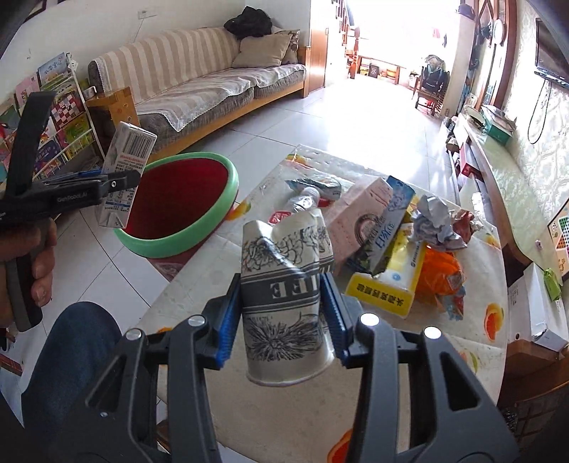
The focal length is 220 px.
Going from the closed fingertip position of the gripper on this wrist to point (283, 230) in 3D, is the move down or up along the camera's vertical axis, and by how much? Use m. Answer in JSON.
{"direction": "up", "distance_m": 0.033}

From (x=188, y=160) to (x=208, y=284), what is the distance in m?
0.282

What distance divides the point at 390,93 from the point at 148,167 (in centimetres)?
350.8

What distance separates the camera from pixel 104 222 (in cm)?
17.8

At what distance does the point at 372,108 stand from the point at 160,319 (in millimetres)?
2480

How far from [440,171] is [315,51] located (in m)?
1.786

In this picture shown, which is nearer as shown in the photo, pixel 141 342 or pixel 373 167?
pixel 141 342

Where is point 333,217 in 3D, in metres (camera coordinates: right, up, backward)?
(0.054, 0.006, -0.229)

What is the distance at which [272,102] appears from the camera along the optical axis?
1.894m

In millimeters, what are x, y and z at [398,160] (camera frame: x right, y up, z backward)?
(782, 427, -1300)

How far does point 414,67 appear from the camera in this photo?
2873 mm

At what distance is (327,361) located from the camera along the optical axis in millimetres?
86

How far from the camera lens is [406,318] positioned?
0.751 ft

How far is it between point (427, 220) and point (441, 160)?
168.4cm

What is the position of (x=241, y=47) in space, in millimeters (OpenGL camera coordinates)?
(-391, 1638, -1533)

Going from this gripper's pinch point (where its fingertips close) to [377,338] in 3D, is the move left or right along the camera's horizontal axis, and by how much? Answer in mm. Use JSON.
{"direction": "right", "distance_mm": 30}

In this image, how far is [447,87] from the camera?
5.905 ft

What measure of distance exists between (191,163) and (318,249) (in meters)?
0.403

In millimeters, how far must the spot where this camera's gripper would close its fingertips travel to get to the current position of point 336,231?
114

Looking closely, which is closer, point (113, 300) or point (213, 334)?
point (213, 334)

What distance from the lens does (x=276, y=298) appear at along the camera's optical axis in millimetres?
93

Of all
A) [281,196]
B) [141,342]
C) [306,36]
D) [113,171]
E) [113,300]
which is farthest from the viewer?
[306,36]

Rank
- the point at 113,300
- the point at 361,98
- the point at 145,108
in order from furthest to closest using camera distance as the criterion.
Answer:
the point at 361,98
the point at 145,108
the point at 113,300

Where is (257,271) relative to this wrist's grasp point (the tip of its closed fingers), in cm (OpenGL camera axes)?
(-1.3, 1.4, 3.0)

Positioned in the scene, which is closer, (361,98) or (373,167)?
(373,167)

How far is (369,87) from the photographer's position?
2.733 metres

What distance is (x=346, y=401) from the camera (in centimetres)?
16.8
